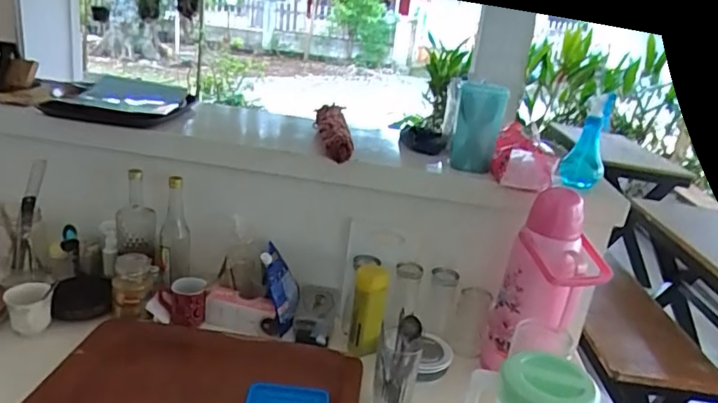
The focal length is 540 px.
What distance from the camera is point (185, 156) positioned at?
3.654 feet

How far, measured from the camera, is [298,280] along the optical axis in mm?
1206

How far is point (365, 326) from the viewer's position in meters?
1.064

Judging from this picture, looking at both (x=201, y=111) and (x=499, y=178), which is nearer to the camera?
(x=499, y=178)

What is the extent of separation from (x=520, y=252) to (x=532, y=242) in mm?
27

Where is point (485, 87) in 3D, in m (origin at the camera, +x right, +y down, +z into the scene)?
(0.255, -0.231, 1.097)

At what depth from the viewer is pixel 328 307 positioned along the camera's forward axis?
112.0 centimetres

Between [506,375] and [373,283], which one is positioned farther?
[373,283]

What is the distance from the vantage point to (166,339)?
1045 mm

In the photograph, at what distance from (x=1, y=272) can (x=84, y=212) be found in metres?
0.219

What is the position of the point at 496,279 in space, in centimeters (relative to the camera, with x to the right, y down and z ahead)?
(28.3, 16.0, 111.9)

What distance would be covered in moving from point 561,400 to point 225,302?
0.692m

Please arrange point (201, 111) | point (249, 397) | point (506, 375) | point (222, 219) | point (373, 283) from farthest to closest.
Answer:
1. point (201, 111)
2. point (222, 219)
3. point (373, 283)
4. point (249, 397)
5. point (506, 375)

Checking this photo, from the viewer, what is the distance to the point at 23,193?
3.565ft

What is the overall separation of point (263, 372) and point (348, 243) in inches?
12.32

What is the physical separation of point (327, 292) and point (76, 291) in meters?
0.542

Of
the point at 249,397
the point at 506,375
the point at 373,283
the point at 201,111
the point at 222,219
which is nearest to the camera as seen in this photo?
the point at 506,375

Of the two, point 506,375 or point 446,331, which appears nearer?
point 506,375

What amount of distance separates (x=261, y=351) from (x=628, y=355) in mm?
1243

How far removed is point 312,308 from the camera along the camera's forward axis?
1.101m

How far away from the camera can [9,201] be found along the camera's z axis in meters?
1.096

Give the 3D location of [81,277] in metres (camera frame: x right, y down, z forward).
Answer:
(-0.605, 0.166, 1.183)

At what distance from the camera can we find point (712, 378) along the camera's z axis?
153.7cm
